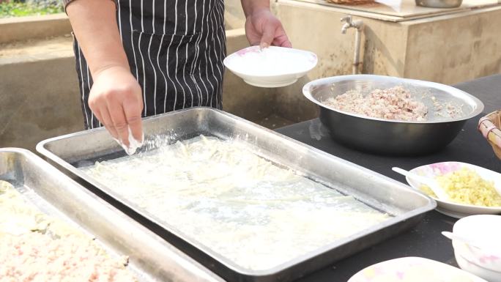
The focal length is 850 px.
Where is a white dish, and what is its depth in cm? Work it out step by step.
Location: (270, 65)
Edge pixels: (225, 65), (316, 64)
Apparent span = sqrt((316 - 225)**2 + (65 - 64)**2) = 91 px
Physical span ~ 19.9 cm
Depth = focal length * physical span / apparent span = 850 * 19.9 / 91 = 185.9 cm
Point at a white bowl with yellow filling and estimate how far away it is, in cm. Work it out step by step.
Location: (462, 188)
Edge pixels: (410, 171), (500, 199)
Apparent span = sqrt((500 - 410)**2 + (199 - 171)**2) = 94 px
Physical span ~ 16.4 cm
Depth = focal length * physical span / apparent span = 850 * 16.4 / 94 = 148.3 cm
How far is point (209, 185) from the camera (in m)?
1.57
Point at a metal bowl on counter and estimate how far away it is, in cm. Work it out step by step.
Location: (392, 129)
Edge pixels: (305, 97), (480, 113)
Apparent span = sqrt((480 - 305)**2 + (113 - 97)**2) = 176 px
Physical span ~ 34.4 cm
Depth = focal length * physical span / apparent span = 850 * 34.4 / 176 = 166.1 cm
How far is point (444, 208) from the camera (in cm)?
145.4
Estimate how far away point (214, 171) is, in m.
1.64
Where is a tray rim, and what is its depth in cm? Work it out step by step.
Location: (209, 250)
Edge pixels: (39, 151), (431, 209)
Apparent span = sqrt((431 - 39)**2 + (209 - 151)**2) = 396 px
Physical span ~ 60.2 cm
Depth = focal length * physical span / apparent span = 850 * 60.2 / 396 = 129.2 cm
